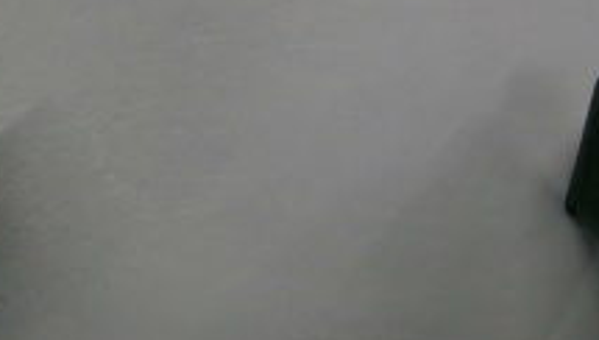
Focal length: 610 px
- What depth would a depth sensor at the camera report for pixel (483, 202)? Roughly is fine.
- That's 10 centimeters.
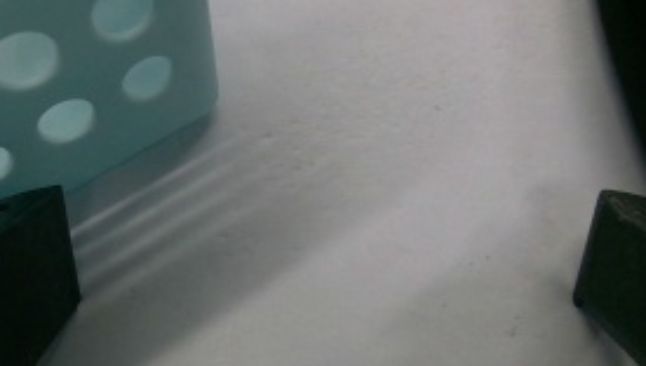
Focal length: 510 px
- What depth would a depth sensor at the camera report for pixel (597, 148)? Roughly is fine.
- That's 11 centimeters.
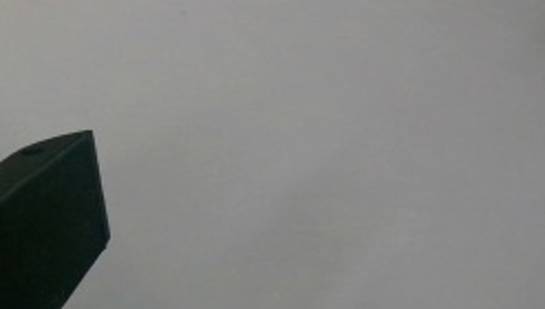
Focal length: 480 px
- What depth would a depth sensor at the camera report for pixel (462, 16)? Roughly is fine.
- That's 33 centimeters.
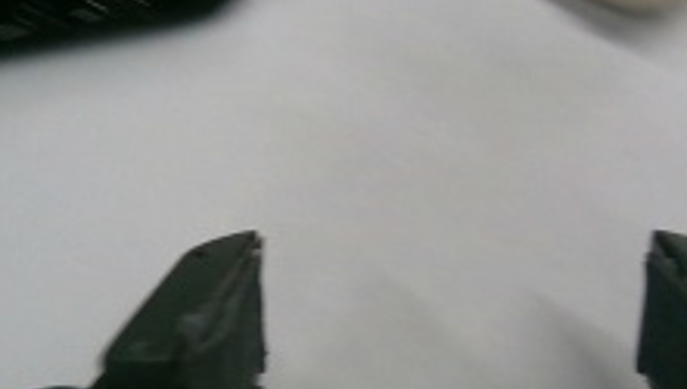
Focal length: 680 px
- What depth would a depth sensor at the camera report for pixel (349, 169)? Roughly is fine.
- That's 14 centimeters.
